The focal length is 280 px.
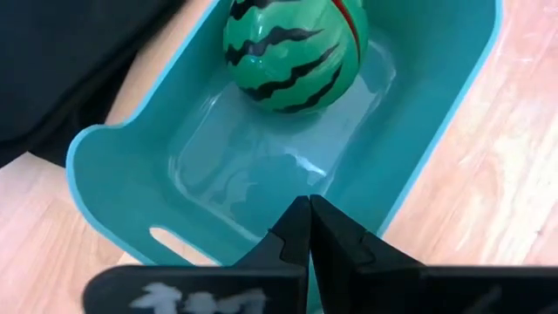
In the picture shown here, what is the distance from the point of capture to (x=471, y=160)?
0.16 meters

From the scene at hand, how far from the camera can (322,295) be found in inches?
3.34

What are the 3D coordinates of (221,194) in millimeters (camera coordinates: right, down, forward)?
(-30, 19, 148)

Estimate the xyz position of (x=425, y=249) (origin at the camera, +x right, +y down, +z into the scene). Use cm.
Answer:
(7.9, 5.0, 15.3)

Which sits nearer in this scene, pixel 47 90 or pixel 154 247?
pixel 154 247

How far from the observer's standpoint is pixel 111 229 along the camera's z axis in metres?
0.09

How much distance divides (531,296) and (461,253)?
141mm

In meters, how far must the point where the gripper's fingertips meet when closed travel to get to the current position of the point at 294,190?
0.04

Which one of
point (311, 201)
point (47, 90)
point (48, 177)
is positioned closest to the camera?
point (311, 201)

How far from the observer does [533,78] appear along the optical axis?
161 mm

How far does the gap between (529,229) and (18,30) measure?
0.926ft

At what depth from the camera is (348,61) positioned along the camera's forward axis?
0.11 meters

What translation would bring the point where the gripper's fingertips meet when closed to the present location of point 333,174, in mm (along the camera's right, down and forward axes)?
(18, -9, 42)

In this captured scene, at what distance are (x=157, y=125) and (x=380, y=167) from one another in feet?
0.34

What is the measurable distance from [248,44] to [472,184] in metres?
0.14

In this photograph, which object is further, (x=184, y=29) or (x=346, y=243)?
(x=184, y=29)

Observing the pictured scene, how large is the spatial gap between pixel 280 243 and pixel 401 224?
0.11m

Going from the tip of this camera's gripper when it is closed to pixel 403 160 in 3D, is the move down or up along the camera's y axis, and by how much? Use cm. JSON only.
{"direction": "up", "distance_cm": 1.8}

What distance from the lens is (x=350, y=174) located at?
0.15m

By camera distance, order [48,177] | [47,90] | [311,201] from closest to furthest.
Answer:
[311,201] < [47,90] < [48,177]

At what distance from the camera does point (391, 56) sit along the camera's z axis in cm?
15.3

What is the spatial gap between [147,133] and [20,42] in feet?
0.25

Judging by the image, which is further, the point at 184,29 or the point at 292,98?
the point at 184,29

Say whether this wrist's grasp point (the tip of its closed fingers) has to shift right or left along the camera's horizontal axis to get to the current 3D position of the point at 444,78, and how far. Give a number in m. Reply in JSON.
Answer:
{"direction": "right", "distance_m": 0.055}

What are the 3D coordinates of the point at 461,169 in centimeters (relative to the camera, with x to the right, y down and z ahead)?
(10.1, 0.7, 15.6)

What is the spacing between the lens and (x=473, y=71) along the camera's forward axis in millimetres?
98

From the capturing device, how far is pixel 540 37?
0.533 feet
